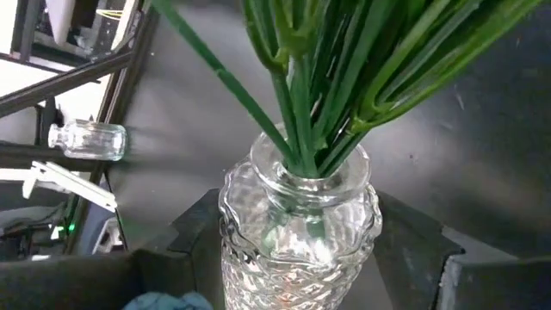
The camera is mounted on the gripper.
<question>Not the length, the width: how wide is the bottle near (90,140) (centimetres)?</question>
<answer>6.0 centimetres</answer>
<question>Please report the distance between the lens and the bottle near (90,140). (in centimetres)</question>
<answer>43.6 centimetres</answer>
